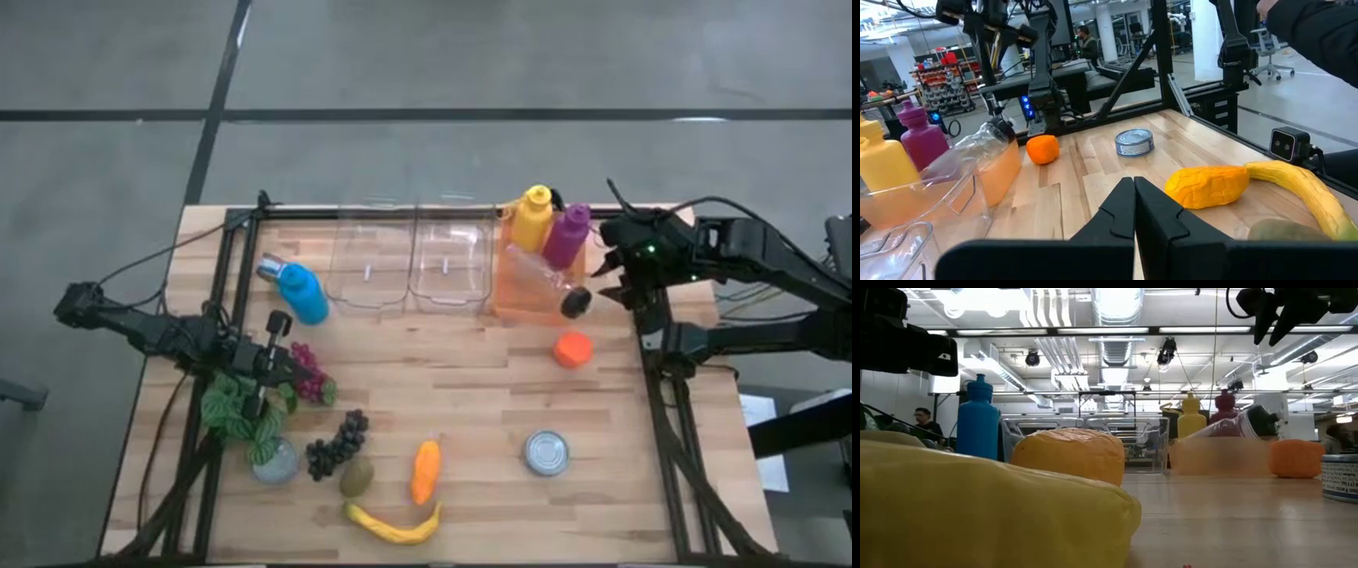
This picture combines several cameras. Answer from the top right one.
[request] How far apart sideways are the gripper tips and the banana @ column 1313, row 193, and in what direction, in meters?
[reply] 0.225 m right.
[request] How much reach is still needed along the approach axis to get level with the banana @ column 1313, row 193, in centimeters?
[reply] 15.7 cm.
